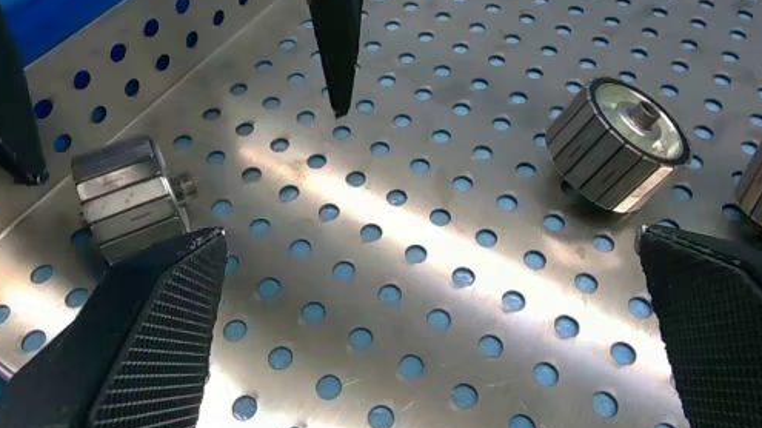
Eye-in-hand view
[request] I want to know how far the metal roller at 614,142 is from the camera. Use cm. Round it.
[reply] 17
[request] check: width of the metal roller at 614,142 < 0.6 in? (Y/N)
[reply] N
